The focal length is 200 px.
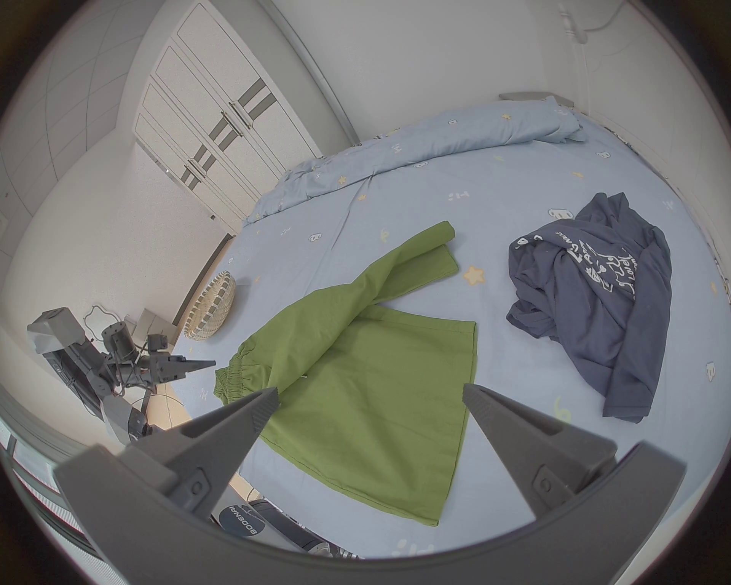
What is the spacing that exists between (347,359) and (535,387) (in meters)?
0.267

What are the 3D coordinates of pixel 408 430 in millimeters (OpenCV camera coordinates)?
(55, 172, 214)

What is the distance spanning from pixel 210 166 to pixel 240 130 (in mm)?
535

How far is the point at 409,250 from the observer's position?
12.57 inches

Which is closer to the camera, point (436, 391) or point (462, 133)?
point (436, 391)

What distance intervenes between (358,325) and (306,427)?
0.590 ft

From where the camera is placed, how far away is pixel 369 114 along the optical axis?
1.200 m

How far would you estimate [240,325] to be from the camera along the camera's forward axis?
1.673 feet

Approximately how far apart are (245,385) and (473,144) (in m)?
0.874

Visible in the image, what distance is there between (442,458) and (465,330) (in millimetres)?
164

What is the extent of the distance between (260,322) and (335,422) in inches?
13.17

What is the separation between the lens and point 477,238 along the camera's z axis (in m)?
0.325

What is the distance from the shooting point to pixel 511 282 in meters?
0.256

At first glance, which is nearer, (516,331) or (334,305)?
(516,331)

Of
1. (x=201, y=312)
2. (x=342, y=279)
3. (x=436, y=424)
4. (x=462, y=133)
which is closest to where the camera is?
(x=436, y=424)

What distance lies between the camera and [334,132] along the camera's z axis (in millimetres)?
1216

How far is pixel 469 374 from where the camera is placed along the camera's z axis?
0.217 meters

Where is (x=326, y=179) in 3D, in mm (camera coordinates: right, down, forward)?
(-163, -475, 751)

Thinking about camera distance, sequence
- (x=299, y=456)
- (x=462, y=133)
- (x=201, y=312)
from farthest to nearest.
1. (x=201, y=312)
2. (x=462, y=133)
3. (x=299, y=456)

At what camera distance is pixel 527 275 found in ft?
0.726

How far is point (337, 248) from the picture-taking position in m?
0.493

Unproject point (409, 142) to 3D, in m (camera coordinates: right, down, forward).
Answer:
(0.154, -0.520, 0.571)

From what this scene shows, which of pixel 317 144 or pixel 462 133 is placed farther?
pixel 317 144
